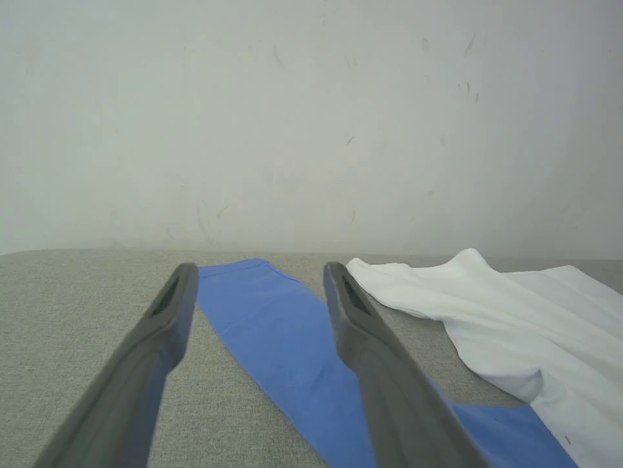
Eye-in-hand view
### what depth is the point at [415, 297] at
0.328 m

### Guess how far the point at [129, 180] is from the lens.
0.416 m

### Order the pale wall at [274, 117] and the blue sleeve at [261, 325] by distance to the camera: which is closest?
the blue sleeve

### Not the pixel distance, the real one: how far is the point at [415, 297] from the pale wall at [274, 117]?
0.269 m

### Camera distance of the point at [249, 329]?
0.274 m

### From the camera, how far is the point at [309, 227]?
0.502 m

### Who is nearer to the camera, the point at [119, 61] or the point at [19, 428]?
the point at [19, 428]

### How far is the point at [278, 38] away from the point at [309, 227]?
0.263 m

